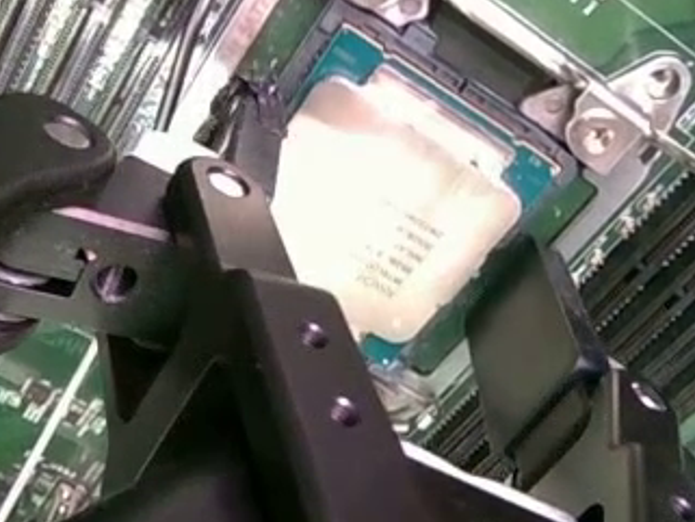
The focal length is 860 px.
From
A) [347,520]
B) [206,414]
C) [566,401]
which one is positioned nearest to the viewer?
[347,520]

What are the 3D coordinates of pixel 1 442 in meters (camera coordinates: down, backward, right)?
(0.042, -0.195, -0.080)

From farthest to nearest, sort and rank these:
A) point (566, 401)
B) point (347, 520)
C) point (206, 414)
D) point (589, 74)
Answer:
point (589, 74) → point (566, 401) → point (206, 414) → point (347, 520)

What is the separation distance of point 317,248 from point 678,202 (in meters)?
0.066

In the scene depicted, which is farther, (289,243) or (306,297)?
(289,243)

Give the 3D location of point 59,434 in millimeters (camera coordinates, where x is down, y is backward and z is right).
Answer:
(39, -193, -65)

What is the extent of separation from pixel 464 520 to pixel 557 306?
57mm

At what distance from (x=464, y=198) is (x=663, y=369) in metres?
0.060

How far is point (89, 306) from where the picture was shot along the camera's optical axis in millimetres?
108

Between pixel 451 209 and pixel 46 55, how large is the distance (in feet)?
0.244

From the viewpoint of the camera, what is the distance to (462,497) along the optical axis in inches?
3.53

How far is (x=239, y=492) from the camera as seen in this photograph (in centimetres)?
7.5

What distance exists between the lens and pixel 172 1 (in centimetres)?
14.0

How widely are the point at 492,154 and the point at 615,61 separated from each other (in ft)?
0.085

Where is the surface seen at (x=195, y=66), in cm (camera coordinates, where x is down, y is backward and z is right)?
(-3.3, -14.6, -2.6)

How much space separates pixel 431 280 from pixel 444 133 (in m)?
0.029

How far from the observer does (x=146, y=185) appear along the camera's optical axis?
117 millimetres

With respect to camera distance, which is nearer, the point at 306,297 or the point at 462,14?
the point at 306,297

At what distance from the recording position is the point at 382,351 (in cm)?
17.0

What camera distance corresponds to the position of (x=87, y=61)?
0.477 ft

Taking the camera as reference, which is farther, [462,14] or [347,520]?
[462,14]

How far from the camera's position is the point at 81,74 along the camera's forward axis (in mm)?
146

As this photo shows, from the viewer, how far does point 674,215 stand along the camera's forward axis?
0.158 metres
